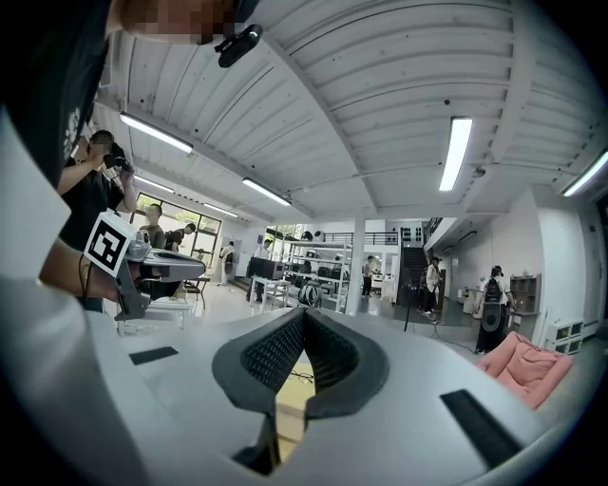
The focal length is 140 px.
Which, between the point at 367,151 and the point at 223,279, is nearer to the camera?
the point at 367,151

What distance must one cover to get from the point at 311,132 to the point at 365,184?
4.093ft

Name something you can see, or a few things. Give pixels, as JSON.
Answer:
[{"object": "glasses", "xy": [300, 377]}]

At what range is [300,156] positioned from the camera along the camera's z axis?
2.132m

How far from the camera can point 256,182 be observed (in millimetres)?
2515

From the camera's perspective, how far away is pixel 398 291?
392.2 cm

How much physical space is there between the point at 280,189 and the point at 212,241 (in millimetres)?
3884

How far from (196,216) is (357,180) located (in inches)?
234.32

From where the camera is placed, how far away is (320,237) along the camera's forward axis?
148.43 inches

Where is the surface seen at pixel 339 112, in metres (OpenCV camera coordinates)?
(0.393, -1.410, 1.282)

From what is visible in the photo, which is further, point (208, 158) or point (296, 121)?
point (208, 158)

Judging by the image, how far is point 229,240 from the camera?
5.182m

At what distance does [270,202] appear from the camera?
4226mm

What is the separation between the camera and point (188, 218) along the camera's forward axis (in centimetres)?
485.4

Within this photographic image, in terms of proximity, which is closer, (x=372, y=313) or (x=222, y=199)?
(x=372, y=313)

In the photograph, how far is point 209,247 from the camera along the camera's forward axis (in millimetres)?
5185

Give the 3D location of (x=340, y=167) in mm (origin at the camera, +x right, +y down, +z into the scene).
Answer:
(605, -1190, 2233)

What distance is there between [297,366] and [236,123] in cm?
261.0
